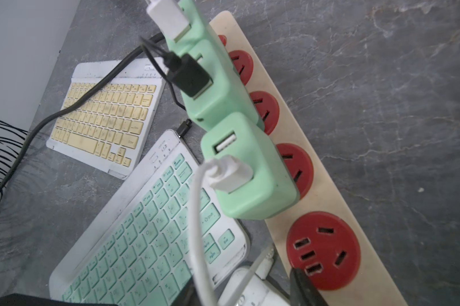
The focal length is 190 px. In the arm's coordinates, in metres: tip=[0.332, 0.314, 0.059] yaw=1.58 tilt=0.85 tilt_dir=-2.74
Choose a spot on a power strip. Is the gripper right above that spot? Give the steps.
Power strip: pixel (367, 302)
Going straight down, the gripper lands at: (275, 265)
Error right in the picture ≈ 0.052 m
Error up in the picture ≈ -0.008 m
Picture right, in the arm's axes = (cos(yaw), sin(yaw)) = (cos(1.58), sin(1.58)) = (-0.009, 1.000)
Picture up, in the arm's axes = (-sin(yaw), cos(yaw)) = (-1.000, -0.009)
Move = error right · picture right + error up · picture up = 0.052 · (-0.009, 1.000) + (-0.008) · (-1.000, -0.009) = (0.008, 0.052) m
Goal = tip + move = (0.332, 0.314) + (0.008, 0.052) = (0.340, 0.366) m
Length of the move = √(0.008² + 0.052²) = 0.053 m
Lined up (within 0.02 m)? 0.053 ≥ 0.02, so no
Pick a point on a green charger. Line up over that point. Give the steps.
Green charger: pixel (270, 193)
Going straight down, the gripper lands at: (275, 265)
Error right in the picture ≈ 0.020 m (measured parallel to the ground, though from here the point appears left of the landing spot)
Error up in the picture ≈ 0.033 m
Picture right, in the arm's axes = (cos(yaw), sin(yaw)) = (cos(1.58), sin(1.58)) = (-0.009, 1.000)
Picture up, in the arm's axes = (-sin(yaw), cos(yaw)) = (-1.000, -0.009)
Move = error right · picture right + error up · picture up = 0.020 · (-0.009, 1.000) + 0.033 · (-1.000, -0.009) = (-0.033, 0.020) m
Goal = tip + move = (0.332, 0.314) + (-0.033, 0.020) = (0.299, 0.334) m
Length of the move = √((-0.033)² + 0.020²) = 0.039 m
Lined up before moving (within 0.02 m)? 0.039 ≥ 0.02, so no
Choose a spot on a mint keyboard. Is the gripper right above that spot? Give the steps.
Mint keyboard: pixel (137, 274)
Going straight down, the gripper lands at: (275, 265)
Error right in the picture ≈ -0.136 m
Error up in the picture ≈ -0.016 m
Picture right, in the arm's axes = (cos(yaw), sin(yaw)) = (cos(1.58), sin(1.58)) = (-0.009, 1.000)
Picture up, in the arm's axes = (-sin(yaw), cos(yaw)) = (-1.000, -0.009)
Move = error right · picture right + error up · picture up = -0.136 · (-0.009, 1.000) + (-0.016) · (-1.000, -0.009) = (0.017, -0.136) m
Goal = tip + move = (0.332, 0.314) + (0.017, -0.136) = (0.349, 0.178) m
Length of the move = √(0.017² + (-0.136)²) = 0.137 m
Lined up (within 0.02 m)? 0.137 ≥ 0.02, so no
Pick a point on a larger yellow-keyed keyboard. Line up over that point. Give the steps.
Larger yellow-keyed keyboard: pixel (99, 134)
Going straight down, the gripper lands at: (275, 265)
Error right in the picture ≈ -0.247 m
Error up in the picture ≈ 0.141 m
Picture right, in the arm's axes = (cos(yaw), sin(yaw)) = (cos(1.58), sin(1.58)) = (-0.009, 1.000)
Picture up, in the arm's axes = (-sin(yaw), cos(yaw)) = (-1.000, -0.009)
Move = error right · picture right + error up · picture up = -0.247 · (-0.009, 1.000) + 0.141 · (-1.000, -0.009) = (-0.139, -0.248) m
Goal = tip + move = (0.332, 0.314) + (-0.139, -0.248) = (0.193, 0.066) m
Length of the move = √((-0.139)² + (-0.248)²) = 0.284 m
Lined up before moving (within 0.02 m)? 0.284 ≥ 0.02, so no
